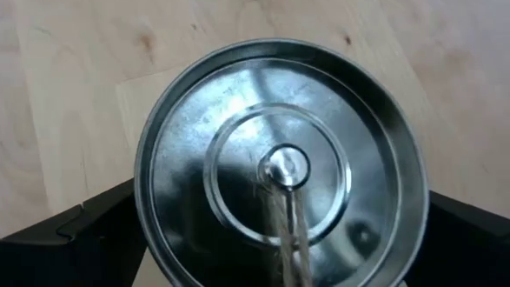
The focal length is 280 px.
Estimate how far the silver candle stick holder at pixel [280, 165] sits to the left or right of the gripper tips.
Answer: right: 3 mm
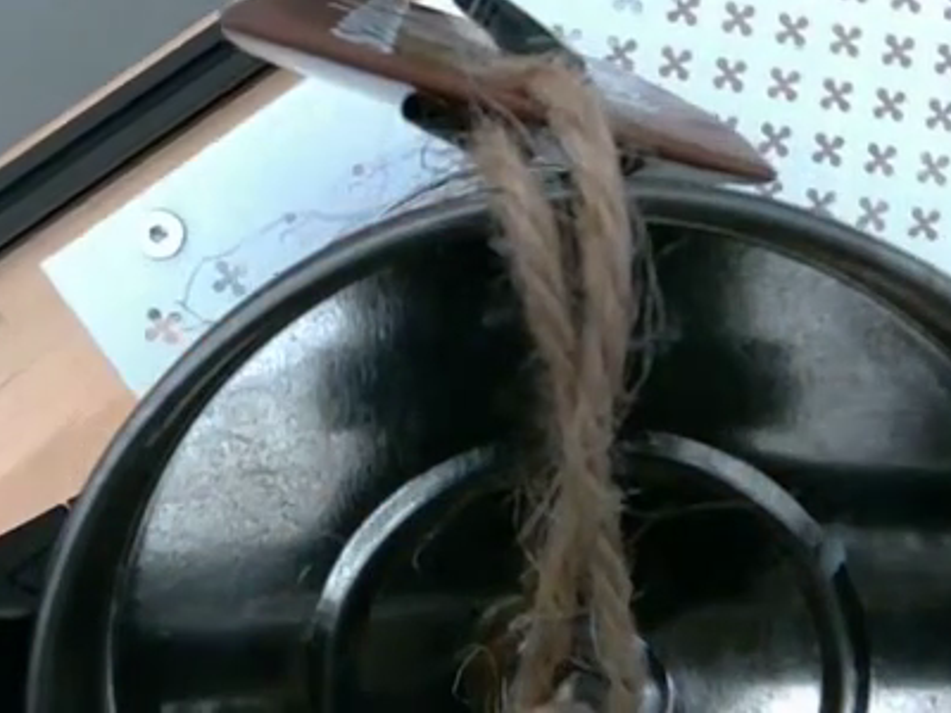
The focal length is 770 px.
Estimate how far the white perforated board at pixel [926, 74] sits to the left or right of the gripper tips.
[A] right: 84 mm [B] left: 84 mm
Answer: A
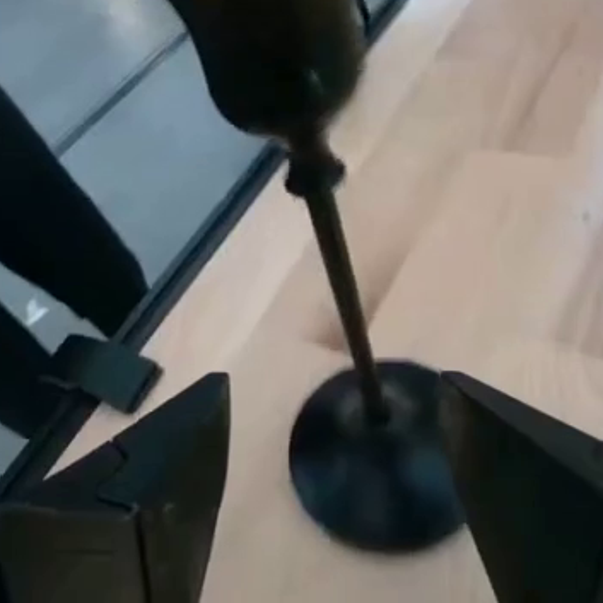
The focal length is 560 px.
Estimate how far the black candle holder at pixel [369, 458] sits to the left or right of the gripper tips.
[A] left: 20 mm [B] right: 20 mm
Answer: B
